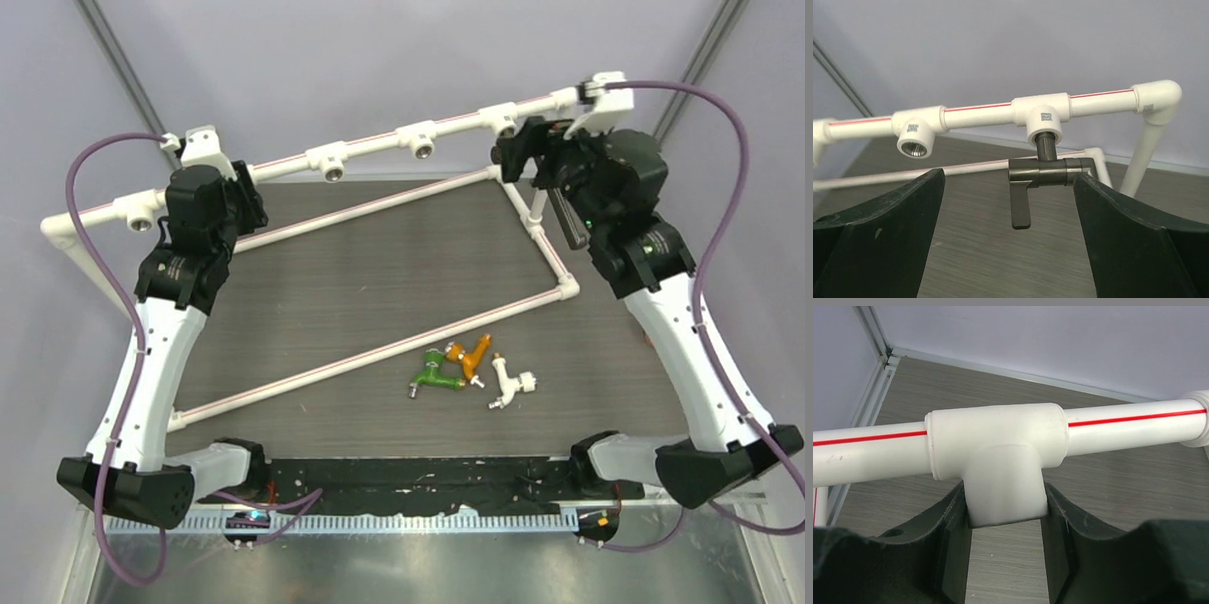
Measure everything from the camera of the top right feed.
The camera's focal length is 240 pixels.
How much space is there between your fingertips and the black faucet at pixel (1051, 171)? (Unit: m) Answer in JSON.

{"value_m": 0.090}

